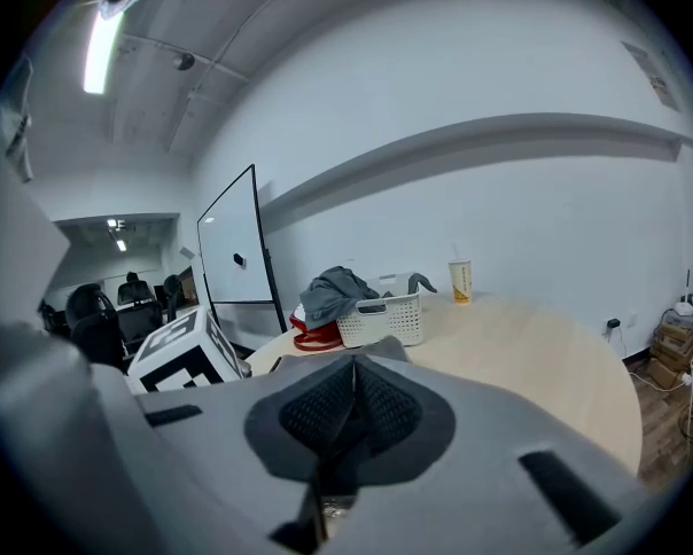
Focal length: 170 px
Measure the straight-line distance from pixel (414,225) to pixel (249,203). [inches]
It comes to 38.9 in.
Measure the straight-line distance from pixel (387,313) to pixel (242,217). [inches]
It comes to 43.9 in.
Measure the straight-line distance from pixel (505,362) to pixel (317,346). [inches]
It comes to 18.8 in.
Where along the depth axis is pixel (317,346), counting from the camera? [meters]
It's 0.507 m away.
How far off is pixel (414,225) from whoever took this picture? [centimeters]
Its depth is about 79.4 cm.
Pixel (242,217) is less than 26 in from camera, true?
no
